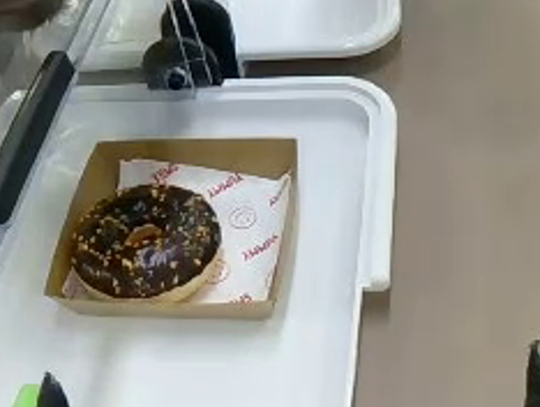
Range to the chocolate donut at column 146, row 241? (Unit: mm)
roughly 510mm
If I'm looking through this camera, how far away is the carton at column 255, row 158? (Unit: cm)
roughly 55.7cm
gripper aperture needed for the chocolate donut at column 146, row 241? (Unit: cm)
roughly 9.2cm
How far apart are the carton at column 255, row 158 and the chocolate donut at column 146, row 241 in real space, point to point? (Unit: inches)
roughly 3.8in
